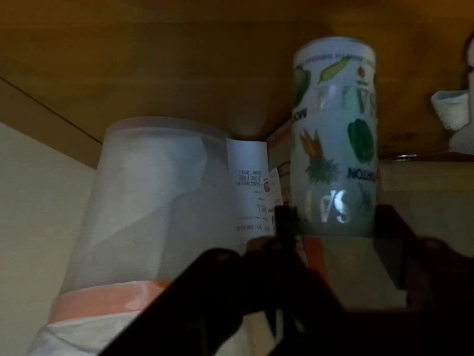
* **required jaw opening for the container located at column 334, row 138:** 4 centimeters
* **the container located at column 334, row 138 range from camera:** 16 centimeters
